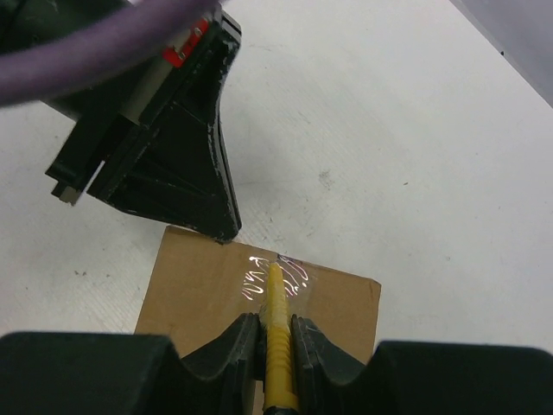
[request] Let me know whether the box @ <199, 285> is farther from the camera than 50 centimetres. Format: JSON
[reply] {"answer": false}
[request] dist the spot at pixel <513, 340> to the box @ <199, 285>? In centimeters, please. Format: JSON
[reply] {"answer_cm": 29.8}
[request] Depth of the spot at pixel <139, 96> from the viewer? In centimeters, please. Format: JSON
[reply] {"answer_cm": 12.4}
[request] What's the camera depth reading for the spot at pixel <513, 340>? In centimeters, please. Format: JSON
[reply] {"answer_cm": 31.4}
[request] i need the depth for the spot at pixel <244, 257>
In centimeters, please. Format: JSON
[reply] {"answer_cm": 22.6}
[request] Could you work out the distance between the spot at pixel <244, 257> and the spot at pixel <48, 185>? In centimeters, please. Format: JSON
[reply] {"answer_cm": 19.9}
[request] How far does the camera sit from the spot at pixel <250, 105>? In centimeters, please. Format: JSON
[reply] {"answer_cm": 32.8}
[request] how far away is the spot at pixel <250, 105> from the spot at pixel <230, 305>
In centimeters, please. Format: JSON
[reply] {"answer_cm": 19.5}
